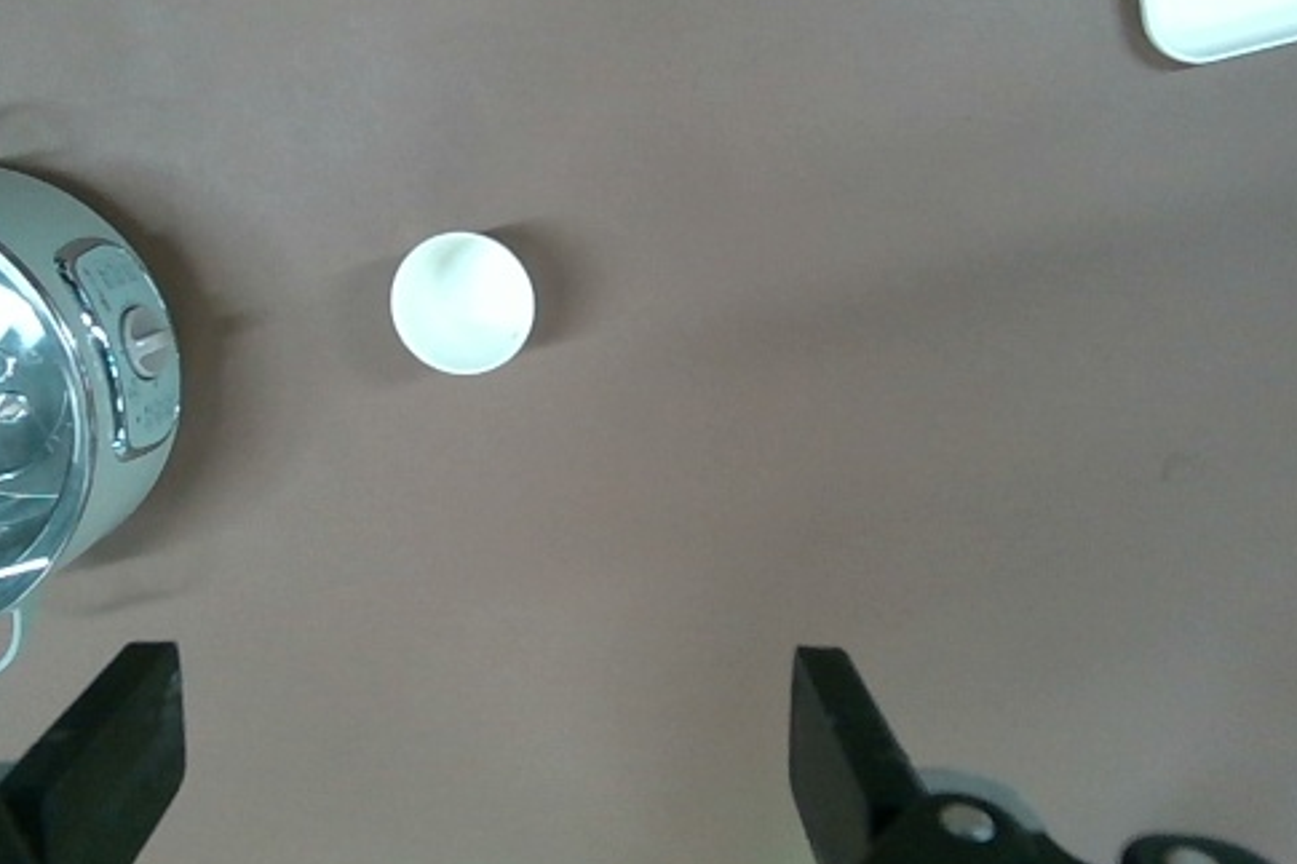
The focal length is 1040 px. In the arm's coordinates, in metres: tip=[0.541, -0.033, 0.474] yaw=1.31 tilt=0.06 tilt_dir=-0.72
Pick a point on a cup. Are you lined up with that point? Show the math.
Cup: at (463, 300)
Spot straight below the gripper: (554, 304)
Error right in the image ≈ -0.048 m
Error up in the image ≈ 0.011 m
Image right, in the arm's axes = (cos(yaw), sin(yaw)) = (cos(1.31), sin(1.31)) = (0.258, 0.966)
Image up, in the arm's axes = (-sin(yaw), cos(yaw)) = (-0.966, 0.258)
Move = error right · image right + error up · image up = -0.048 · (0.258, 0.966) + 0.011 · (-0.966, 0.258) = (-0.023, -0.044) m
Target = tip + move = (0.541, -0.033) + (-0.023, -0.044) = (0.518, -0.077) m
Length of the move = √((-0.023)² + (-0.044)²) = 0.050 m
Lined up (within 0.02 m)? 0.050 ≥ 0.02, so no
